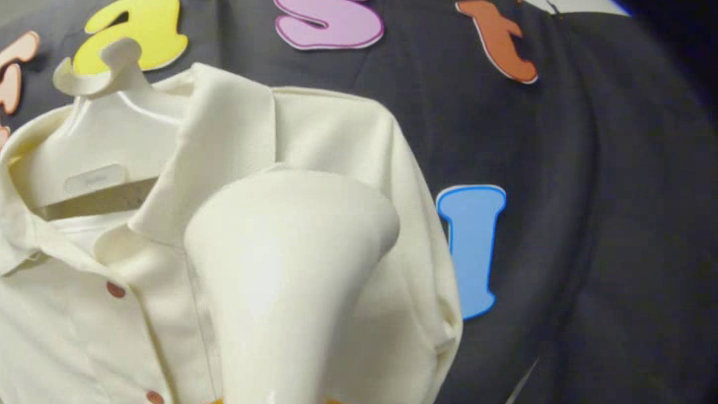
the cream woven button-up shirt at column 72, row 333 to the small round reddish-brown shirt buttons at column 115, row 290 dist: 6.2 cm
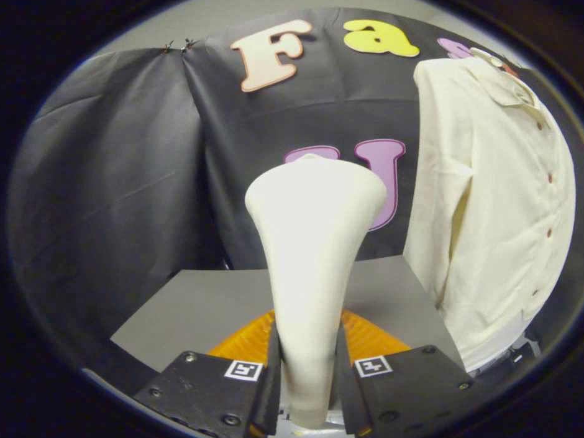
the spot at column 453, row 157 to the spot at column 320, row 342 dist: 21.6 cm
